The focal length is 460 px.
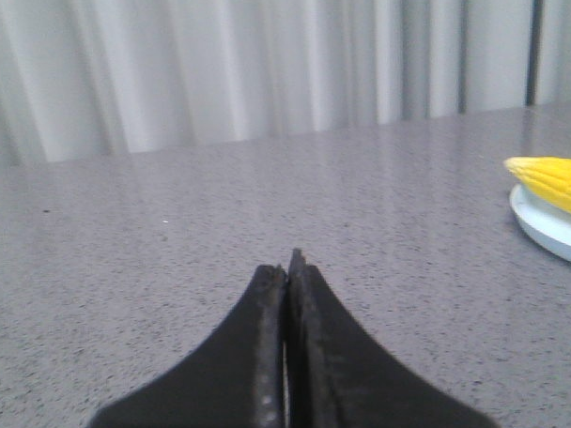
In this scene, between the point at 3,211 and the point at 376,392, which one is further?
the point at 3,211

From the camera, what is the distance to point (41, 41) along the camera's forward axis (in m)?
0.66

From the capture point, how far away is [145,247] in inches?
17.41

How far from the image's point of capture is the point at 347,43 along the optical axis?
711 mm

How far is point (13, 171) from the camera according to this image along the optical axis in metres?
0.73

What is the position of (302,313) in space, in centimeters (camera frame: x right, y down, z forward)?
(0.4, 2.0, 9.7)

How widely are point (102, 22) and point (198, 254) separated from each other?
431 mm

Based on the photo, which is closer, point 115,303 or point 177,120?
point 115,303

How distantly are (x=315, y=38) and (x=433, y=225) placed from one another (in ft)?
1.33

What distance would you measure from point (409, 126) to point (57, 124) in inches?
21.68

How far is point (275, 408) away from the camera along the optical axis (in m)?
0.06

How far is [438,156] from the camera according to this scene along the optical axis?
0.59m

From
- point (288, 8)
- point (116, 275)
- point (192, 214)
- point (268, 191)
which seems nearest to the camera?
point (116, 275)

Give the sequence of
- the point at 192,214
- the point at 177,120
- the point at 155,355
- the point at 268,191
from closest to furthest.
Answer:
the point at 155,355 → the point at 192,214 → the point at 268,191 → the point at 177,120

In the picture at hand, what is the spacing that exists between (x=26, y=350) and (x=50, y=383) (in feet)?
0.15

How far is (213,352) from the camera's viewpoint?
0.08 m

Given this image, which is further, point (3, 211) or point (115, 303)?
point (3, 211)

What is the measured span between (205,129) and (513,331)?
0.57 metres

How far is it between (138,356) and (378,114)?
578 millimetres

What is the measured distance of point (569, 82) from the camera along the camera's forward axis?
0.76 metres

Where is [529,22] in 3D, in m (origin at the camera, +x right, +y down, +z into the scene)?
(0.382, -0.301, 0.713)

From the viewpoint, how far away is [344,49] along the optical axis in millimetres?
714

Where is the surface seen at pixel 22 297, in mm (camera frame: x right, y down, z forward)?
(-216, 68, 386)
